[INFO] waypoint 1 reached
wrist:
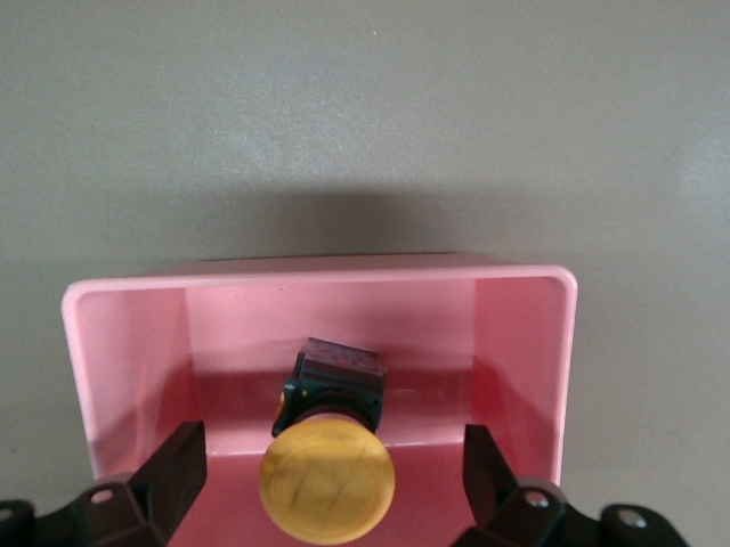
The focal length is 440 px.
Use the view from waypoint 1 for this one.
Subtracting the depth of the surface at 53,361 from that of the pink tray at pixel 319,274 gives -6.5 centimeters.
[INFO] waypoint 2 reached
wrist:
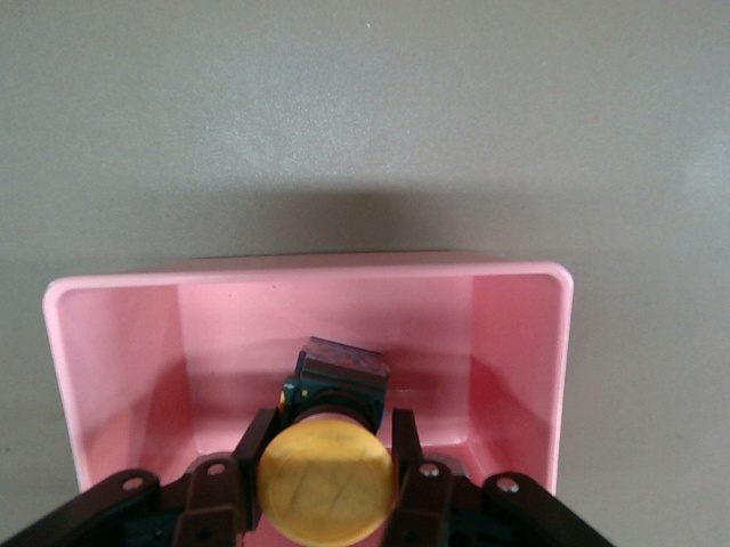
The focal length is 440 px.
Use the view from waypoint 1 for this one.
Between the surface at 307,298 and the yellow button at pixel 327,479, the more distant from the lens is the surface at 307,298.
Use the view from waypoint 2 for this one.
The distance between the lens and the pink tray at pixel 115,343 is 14.1 centimeters.
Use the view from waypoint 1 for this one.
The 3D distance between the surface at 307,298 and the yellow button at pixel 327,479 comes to 8.8 centimeters.
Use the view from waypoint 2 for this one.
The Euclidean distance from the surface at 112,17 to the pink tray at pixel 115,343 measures 12.4 centimeters.
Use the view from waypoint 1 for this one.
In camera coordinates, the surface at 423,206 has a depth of 19.1 centimeters.
